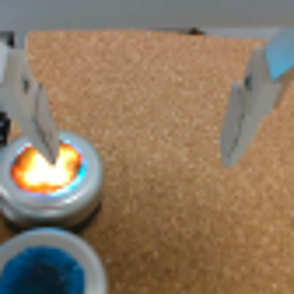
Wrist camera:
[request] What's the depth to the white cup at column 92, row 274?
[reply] 19.8 cm
